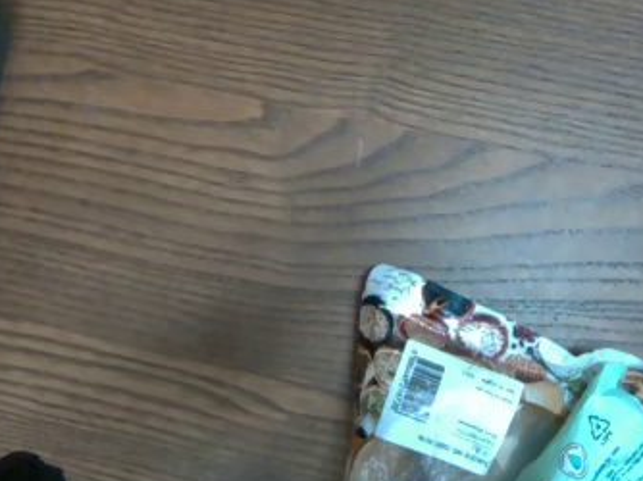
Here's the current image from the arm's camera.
Edge to edge, how wide is the white barcode label at [453, 401]?
A) 1 inch
B) 2 inches
Answer: B
what is distance of the white barcode label at [453, 401] to the camera
A) 9 inches
B) 5 inches
Answer: A
